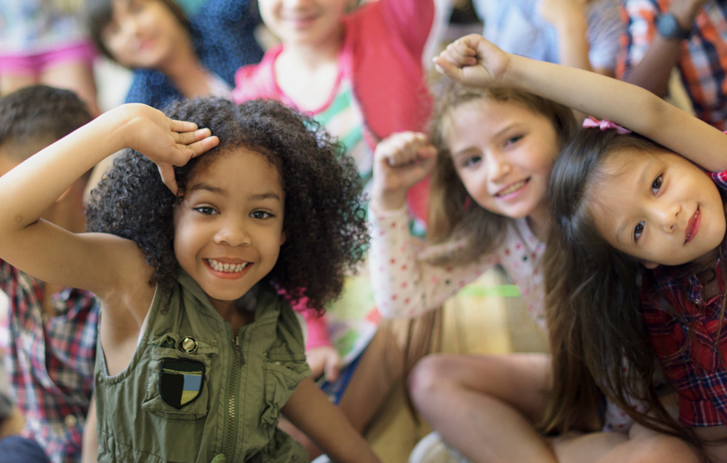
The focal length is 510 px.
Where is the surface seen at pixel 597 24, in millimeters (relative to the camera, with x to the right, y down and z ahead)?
(586, -519, 1289)

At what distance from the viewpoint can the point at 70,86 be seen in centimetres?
164

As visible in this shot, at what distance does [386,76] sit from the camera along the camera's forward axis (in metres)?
1.33

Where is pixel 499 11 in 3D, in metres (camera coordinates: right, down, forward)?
(0.39, -0.63, 1.47)

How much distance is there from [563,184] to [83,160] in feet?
2.25

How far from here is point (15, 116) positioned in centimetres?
85

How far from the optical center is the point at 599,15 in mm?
1294

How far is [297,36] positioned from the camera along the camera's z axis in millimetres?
1263

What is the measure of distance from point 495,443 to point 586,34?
91 cm

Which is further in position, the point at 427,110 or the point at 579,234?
the point at 427,110

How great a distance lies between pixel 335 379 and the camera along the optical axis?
119cm

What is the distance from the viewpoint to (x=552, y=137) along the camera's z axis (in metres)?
0.95

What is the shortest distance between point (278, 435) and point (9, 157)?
63 centimetres

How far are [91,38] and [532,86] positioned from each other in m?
1.37

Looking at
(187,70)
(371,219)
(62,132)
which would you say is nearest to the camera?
(62,132)

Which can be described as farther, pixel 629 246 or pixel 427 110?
pixel 427 110

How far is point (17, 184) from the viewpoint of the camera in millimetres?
580

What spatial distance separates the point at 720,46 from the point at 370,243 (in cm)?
82

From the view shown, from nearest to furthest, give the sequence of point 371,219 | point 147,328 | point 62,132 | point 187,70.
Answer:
1. point 147,328
2. point 62,132
3. point 371,219
4. point 187,70

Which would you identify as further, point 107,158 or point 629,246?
point 107,158

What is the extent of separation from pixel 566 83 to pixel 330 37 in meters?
0.75

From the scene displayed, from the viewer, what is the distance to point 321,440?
2.77 ft

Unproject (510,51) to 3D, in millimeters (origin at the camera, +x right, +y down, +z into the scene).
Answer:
(396, -485, 1384)
